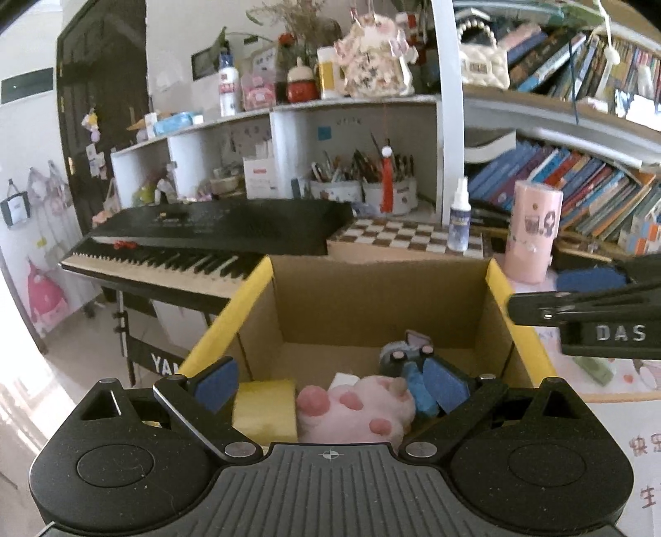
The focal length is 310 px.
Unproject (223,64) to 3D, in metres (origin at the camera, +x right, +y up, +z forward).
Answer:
(-0.295, 0.598, 0.642)

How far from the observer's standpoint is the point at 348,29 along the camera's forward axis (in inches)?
24.07

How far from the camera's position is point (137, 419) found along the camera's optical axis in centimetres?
6.4

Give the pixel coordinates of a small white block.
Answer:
(344, 379)

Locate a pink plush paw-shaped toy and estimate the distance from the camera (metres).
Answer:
[363, 407], 0.202 metres

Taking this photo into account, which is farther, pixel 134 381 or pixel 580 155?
pixel 134 381

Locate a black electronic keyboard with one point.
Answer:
[198,244]

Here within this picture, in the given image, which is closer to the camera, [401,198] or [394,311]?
[394,311]

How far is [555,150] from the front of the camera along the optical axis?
18.87 inches

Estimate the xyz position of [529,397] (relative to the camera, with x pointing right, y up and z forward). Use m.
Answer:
(0.062, -0.036, 0.078)

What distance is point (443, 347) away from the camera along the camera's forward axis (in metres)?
0.336

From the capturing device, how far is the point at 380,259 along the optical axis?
507 mm

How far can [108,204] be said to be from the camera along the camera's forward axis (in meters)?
1.343

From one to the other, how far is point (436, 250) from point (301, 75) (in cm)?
48.7

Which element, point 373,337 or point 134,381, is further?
point 134,381

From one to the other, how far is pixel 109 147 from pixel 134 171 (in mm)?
512

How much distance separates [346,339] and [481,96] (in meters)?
0.523

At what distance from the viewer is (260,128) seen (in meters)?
0.917

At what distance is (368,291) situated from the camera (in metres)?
0.315

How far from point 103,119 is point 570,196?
199.4 centimetres
